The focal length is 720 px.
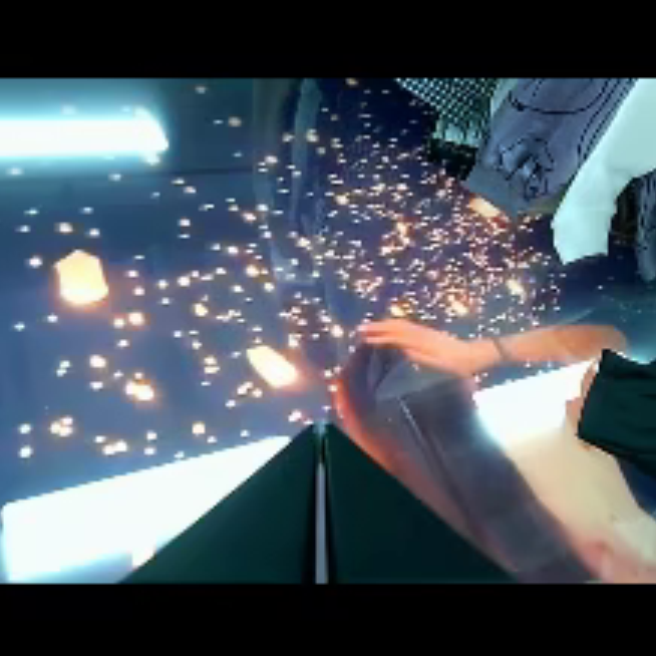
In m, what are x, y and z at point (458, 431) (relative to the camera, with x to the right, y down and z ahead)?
(0.125, 0.100, 0.696)

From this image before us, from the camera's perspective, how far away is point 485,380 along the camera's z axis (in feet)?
2.463

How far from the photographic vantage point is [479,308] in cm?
81.5

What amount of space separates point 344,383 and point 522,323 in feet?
0.838

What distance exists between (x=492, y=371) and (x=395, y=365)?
0.371 ft

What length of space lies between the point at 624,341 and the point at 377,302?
32.1 cm

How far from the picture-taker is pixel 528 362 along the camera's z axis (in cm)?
78.9

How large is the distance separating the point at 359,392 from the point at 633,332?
401 millimetres

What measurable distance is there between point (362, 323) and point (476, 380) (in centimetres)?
13.2

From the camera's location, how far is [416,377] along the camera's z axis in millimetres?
720

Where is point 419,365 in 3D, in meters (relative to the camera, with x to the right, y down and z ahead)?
(0.092, 0.038, 0.731)

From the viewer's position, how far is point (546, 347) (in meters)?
0.814

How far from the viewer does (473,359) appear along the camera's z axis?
30.02 inches

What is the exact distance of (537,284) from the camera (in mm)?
877

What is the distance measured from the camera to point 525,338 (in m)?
0.811

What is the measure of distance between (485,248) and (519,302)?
0.083 metres

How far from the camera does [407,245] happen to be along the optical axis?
836 millimetres

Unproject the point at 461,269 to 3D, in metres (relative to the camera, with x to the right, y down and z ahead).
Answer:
(0.155, -0.068, 0.845)
